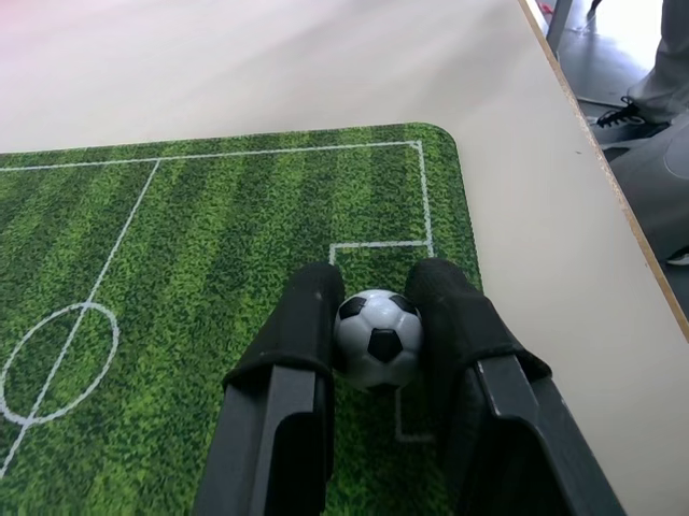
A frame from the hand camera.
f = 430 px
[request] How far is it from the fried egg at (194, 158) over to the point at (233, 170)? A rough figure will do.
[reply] There isn't a fried egg in this view.
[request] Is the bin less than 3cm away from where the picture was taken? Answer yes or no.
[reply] I'd need a view that shows the bin, and this one doesn't.
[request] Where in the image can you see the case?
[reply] This photo doesn't show any case.
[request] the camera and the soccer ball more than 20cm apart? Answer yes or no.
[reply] no
